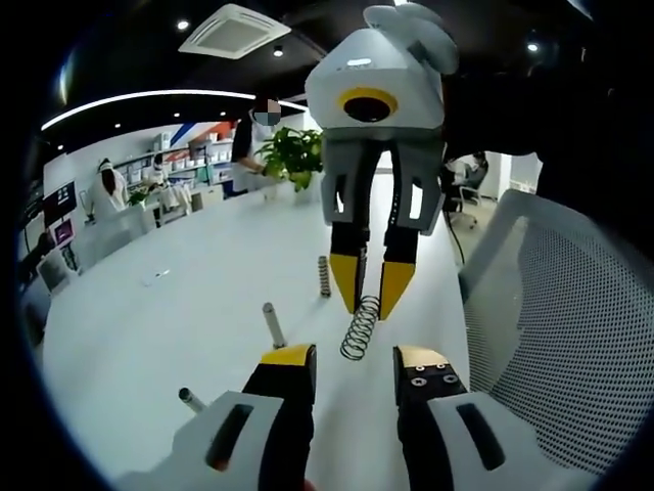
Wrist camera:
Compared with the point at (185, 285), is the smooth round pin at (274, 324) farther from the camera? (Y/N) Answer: N
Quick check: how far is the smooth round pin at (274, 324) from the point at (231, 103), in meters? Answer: 5.117 m
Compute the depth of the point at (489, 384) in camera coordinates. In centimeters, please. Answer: 14.3 cm
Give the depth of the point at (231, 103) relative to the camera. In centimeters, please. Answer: 336.6 cm
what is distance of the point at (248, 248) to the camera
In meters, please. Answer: 0.465 m
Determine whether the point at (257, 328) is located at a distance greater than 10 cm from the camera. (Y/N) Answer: Y
